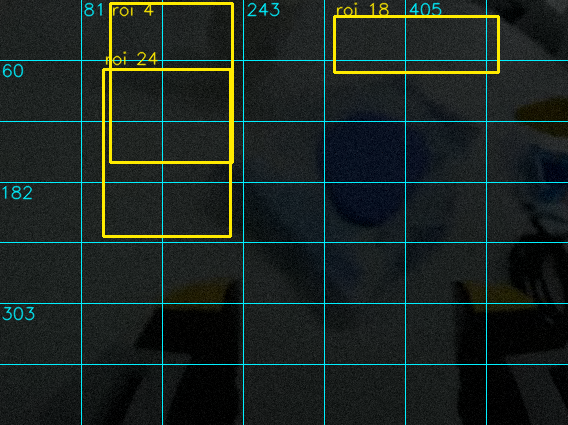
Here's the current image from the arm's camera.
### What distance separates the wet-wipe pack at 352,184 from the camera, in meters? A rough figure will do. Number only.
0.19

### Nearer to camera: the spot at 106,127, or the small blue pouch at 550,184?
spot at 106,127

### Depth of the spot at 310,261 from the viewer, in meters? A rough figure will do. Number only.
0.16

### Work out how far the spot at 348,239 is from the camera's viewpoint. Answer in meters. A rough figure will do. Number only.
0.17

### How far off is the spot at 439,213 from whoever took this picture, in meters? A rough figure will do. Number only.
0.21

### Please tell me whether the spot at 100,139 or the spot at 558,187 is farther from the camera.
spot at 558,187

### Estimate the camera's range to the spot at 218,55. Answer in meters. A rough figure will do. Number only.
0.19

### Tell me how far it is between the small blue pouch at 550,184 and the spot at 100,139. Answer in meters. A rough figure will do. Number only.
0.43

